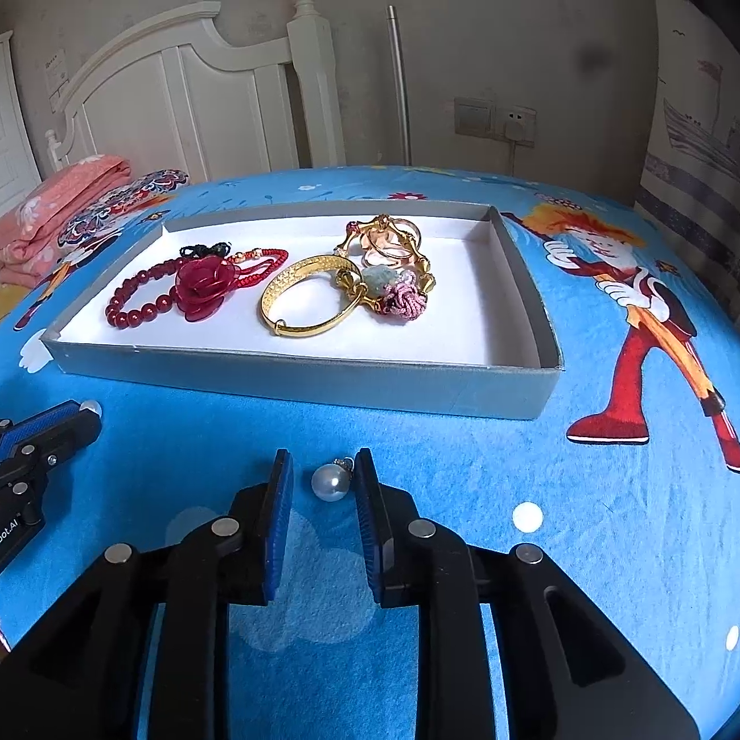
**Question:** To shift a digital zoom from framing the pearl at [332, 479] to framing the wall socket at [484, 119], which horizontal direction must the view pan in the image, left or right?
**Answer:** right

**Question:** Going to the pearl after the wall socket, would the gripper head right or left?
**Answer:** left

